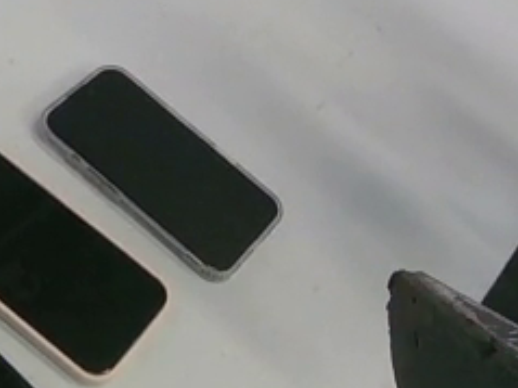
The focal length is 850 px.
The depth at the black phone at 109,126 is 53.1 cm.
The overall length of the black phone at 109,126 works out to 15.1 cm.
